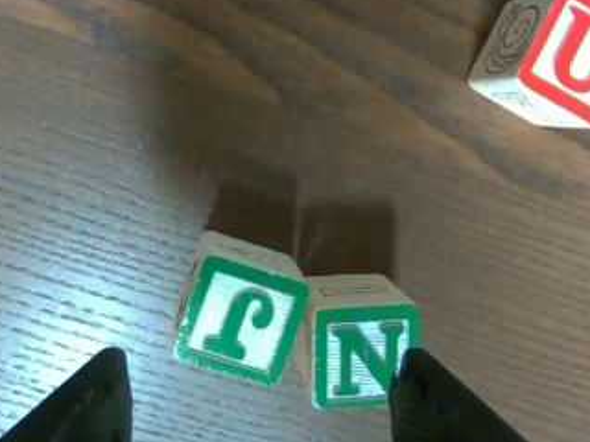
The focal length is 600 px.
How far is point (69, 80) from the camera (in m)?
0.176
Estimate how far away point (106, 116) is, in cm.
17.8
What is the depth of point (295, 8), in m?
0.181
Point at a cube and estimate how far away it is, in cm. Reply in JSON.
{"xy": [246, 293], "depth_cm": 15.7}
